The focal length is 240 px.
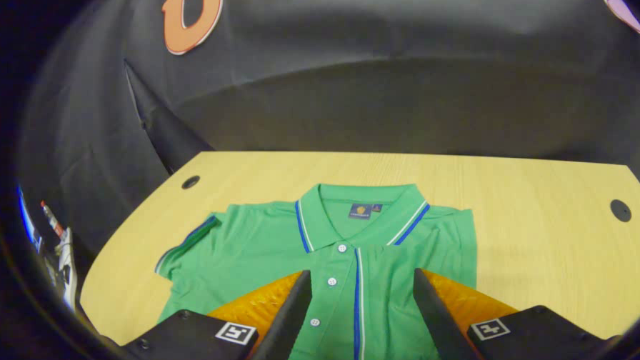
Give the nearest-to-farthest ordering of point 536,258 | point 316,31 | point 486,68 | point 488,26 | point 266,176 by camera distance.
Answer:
point 536,258
point 488,26
point 486,68
point 316,31
point 266,176

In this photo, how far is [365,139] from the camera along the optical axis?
1.294ft

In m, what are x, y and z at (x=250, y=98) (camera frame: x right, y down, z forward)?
(-0.147, -0.183, 0.424)

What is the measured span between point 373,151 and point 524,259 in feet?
1.05

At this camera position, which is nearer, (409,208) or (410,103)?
(409,208)

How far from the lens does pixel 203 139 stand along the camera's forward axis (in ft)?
1.96

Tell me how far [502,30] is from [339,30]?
236 mm

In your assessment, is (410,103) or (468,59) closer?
(468,59)

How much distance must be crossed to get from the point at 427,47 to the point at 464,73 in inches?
2.62

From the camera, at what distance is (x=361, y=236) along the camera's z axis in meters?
0.25

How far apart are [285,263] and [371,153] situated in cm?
26.9

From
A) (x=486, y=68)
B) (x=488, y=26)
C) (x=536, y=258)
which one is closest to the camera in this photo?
(x=536, y=258)

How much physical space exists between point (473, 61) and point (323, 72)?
0.23 metres

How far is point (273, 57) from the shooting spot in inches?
13.48

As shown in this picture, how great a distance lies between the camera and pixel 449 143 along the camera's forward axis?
12.99 inches

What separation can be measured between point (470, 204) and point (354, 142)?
0.24 m

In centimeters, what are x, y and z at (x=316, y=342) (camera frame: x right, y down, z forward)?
(-1.1, 16.5, 15.6)

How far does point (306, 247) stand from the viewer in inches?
9.98

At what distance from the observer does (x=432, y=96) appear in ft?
0.94

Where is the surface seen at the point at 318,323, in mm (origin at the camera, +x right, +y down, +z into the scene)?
(-8, 150, 173)

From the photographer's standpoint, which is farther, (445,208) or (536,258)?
(445,208)

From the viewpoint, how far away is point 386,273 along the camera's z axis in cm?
19.7

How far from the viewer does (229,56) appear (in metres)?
0.37
